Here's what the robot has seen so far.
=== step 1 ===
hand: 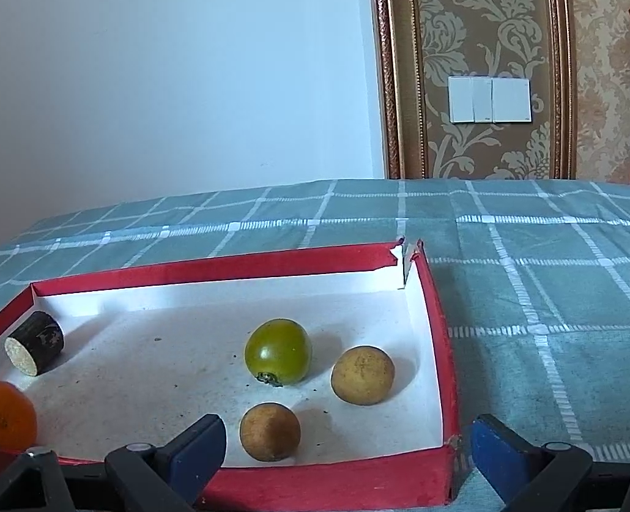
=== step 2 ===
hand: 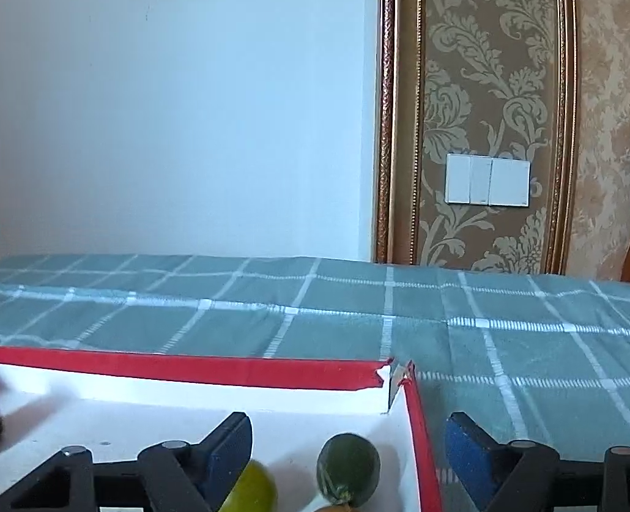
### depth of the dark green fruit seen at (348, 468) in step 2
About 18.4 cm

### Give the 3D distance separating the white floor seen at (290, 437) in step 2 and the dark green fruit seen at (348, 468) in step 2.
About 6.7 cm

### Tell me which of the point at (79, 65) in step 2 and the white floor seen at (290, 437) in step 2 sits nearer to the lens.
The white floor seen at (290, 437) in step 2

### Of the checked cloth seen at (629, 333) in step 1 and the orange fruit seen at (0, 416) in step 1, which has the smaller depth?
The orange fruit

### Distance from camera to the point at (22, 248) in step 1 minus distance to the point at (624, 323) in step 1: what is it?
About 33.0 cm

